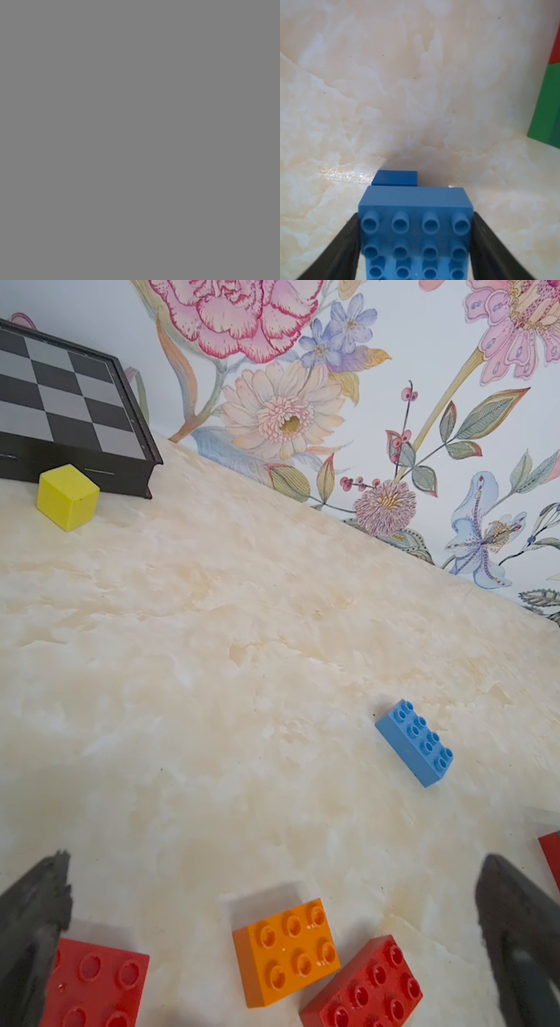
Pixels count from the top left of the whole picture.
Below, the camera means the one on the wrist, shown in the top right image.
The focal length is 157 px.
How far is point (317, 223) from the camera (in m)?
0.136
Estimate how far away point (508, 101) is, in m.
0.113
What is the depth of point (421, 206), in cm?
8.0
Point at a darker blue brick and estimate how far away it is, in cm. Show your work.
Pixel: (395, 178)
Edges: (374, 178), (417, 179)
Span in the image = √((417 − 374)² + (179 − 178)²) = 43 px
Real span ≈ 3.1 cm
Depth = focal length × real span ÷ span in the image = 157 × 3.1 ÷ 43 = 11.3 cm
